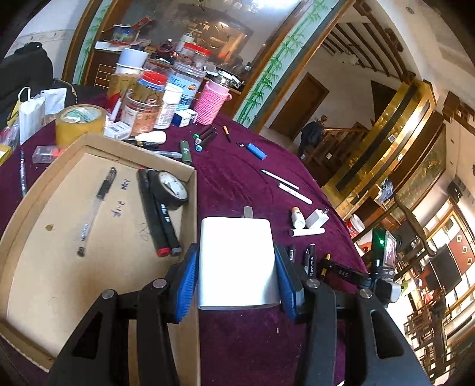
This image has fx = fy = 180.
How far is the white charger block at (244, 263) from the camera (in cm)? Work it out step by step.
True size ≈ 4.5 cm
Edge pixels: (198, 263), (275, 263)
Size in pixels = 275 − 198 = 77 px
Distance = focal length × true size ÷ size in pixels = 180 × 4.5 ÷ 77 = 10.5 cm
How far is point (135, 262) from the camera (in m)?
0.168
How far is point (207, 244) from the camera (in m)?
0.105
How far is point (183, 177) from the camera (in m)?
0.294
